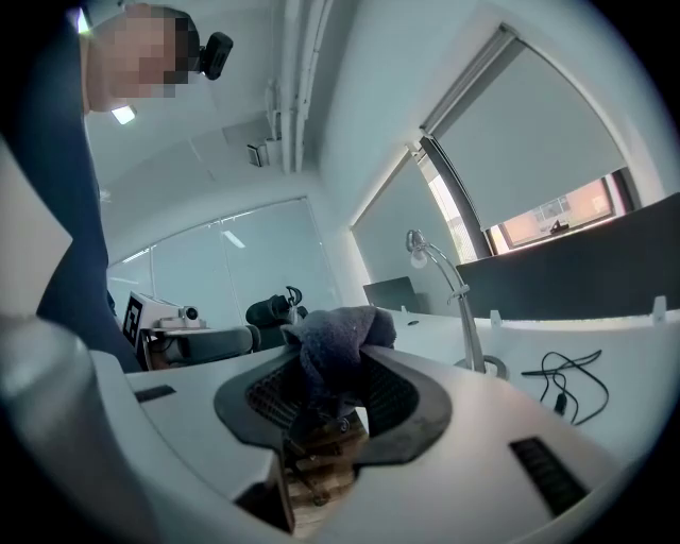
**How far off is the surface at 247,157 from whoever took this picture (centimetres)? A rough figure will do.**
178 cm

**Given the surface at 218,337 and the cloth at 335,345, return the one closer to the camera.**
the cloth at 335,345

**Under 410 cm from the camera, the surface at 267,253?**
yes

**Which sits in front relative to the camera, the surface at 462,346 or the surface at 474,364?**
the surface at 474,364

